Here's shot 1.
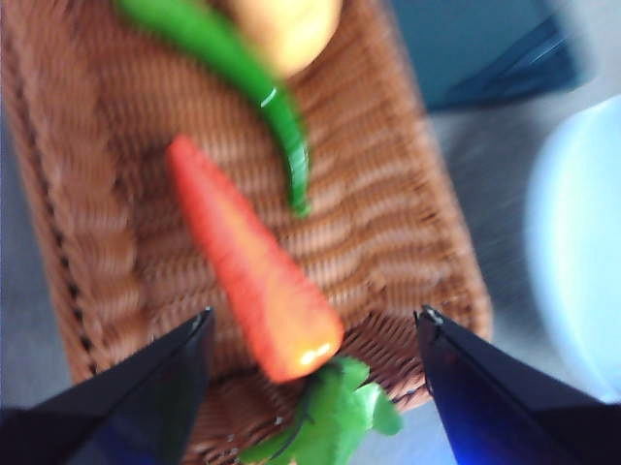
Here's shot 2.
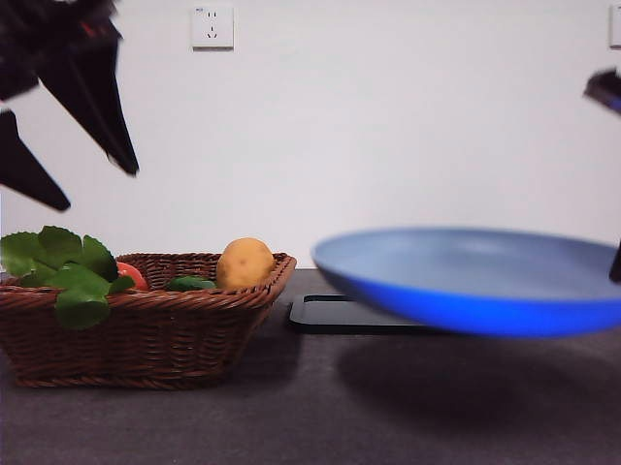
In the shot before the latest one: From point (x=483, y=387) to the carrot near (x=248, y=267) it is 14.3 cm.
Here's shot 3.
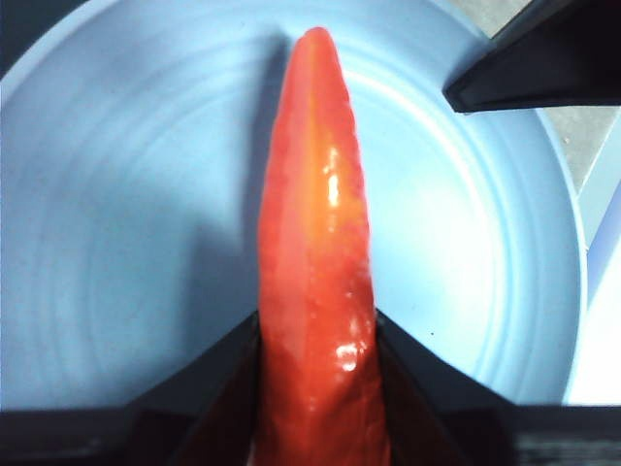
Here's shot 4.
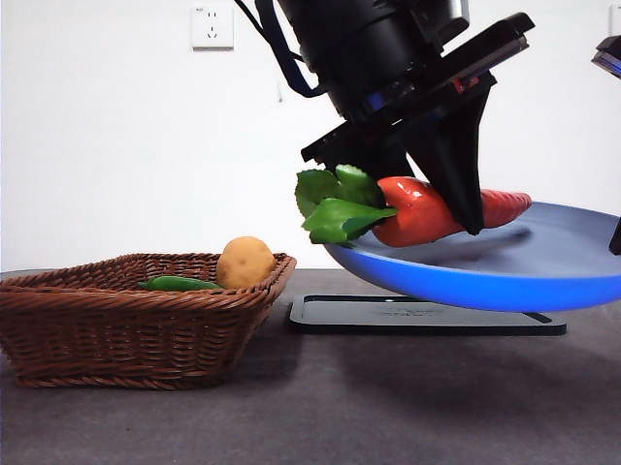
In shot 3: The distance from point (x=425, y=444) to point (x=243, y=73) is 12.3 cm.
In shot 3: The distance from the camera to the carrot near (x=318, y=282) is 10.5 cm.
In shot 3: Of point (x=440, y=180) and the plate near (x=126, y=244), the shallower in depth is the plate near (x=126, y=244).
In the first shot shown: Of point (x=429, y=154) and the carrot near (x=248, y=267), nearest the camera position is the carrot near (x=248, y=267).
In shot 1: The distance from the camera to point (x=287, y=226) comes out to 26.1 cm.
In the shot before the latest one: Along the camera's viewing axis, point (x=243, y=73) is 14.9 cm out.
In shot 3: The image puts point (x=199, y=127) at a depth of 14.6 cm.
